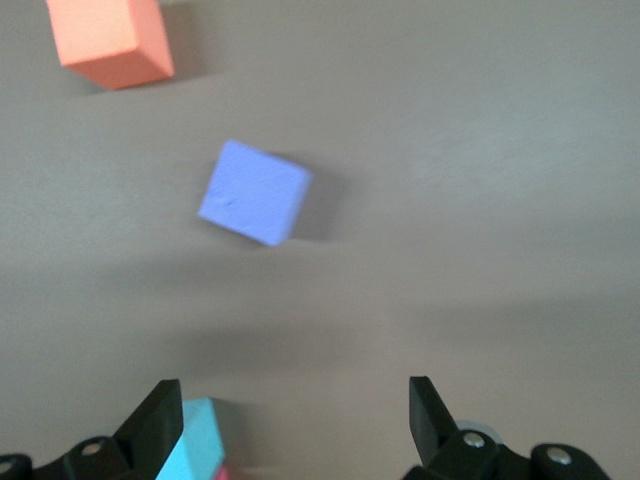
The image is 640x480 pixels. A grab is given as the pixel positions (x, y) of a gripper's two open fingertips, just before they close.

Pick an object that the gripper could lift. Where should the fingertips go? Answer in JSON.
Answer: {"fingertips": [[242, 239], [273, 146]]}

